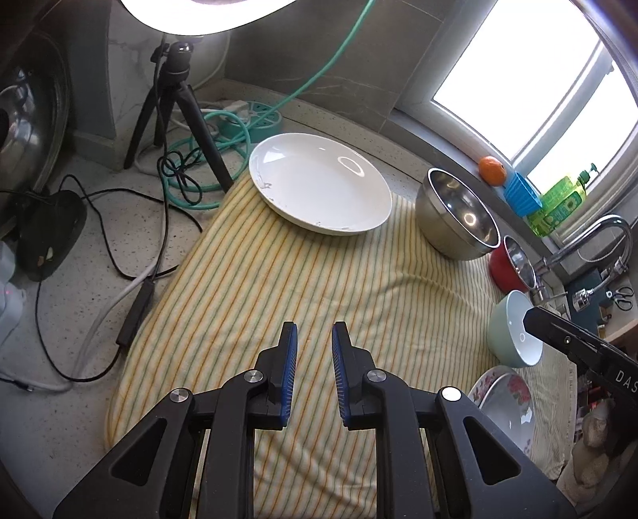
**Question:** Which is at less depth: the spot at column 150, row 243 or the spot at column 314, row 360?
**Answer:** spot at column 314, row 360

**Question:** Estimate the true distance between the spot at column 153, row 171 and the spot at column 314, row 360. Use millimeters. Just the number.
**Answer:** 313

**Question:** From the camera, how far is the spot at column 486, row 109? Use millimeters. Just the number.
**Answer:** 396

**Question:** Can you estimate how far the spot at column 413, row 284 is from the spot at column 258, row 65? Use millimeters. Just the number.
**Answer:** 484

**Question:** depth of the spot at column 153, row 171
Use millimeters. Just the number.
**Answer:** 267

**Question:** Work out how far the spot at column 354, row 255 is from the camera's viewpoint. Use millimeters. Just the number.
**Answer:** 263

